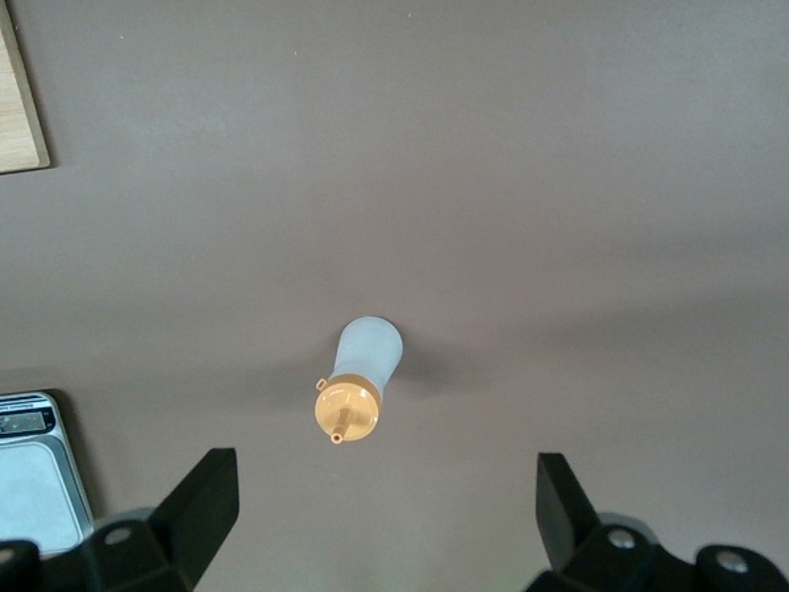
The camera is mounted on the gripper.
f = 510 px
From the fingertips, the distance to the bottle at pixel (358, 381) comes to 26.6 cm.
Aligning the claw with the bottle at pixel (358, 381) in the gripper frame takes 4.2 cm to the left and 5.7 cm down.
